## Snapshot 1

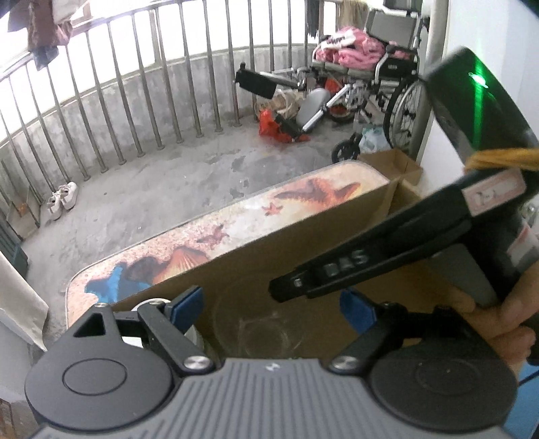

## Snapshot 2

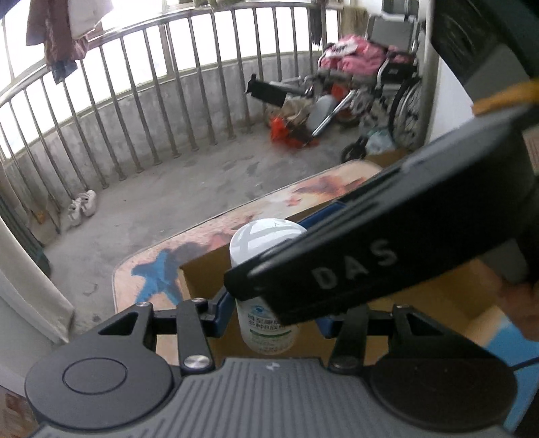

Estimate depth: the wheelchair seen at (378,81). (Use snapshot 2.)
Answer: 103.5 cm
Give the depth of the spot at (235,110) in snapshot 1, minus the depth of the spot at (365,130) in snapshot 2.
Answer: 46.5 cm
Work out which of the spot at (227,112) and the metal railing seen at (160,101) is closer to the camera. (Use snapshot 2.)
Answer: the metal railing seen at (160,101)
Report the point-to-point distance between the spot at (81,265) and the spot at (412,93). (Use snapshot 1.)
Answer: 196.0 cm
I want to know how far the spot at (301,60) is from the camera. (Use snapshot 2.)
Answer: 166.5 cm
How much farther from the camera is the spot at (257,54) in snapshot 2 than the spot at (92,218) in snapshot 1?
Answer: 39.8 cm
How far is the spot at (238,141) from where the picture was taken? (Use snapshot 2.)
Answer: 175.3 cm
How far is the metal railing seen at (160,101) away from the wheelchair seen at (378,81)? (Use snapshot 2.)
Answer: 137.3 cm
